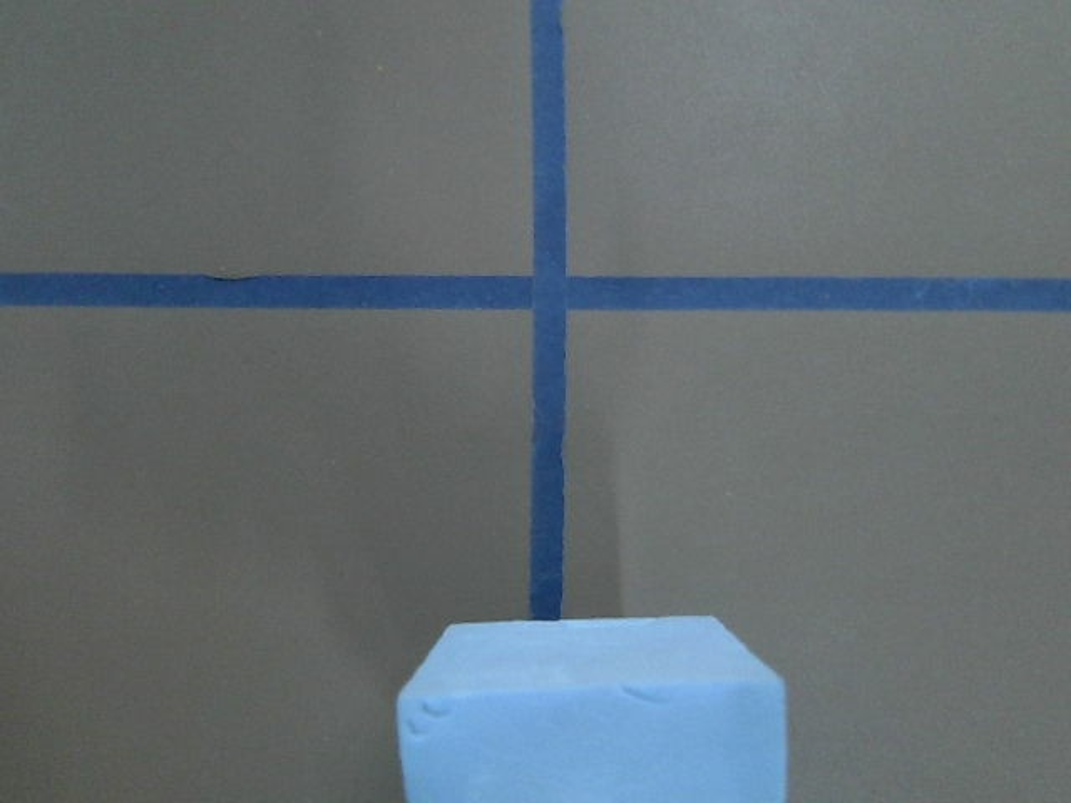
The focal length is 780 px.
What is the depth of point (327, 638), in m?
0.227
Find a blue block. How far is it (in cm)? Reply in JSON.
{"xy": [586, 710], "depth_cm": 13.3}
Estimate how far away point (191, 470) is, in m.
0.229
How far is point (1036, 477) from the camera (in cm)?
22.7
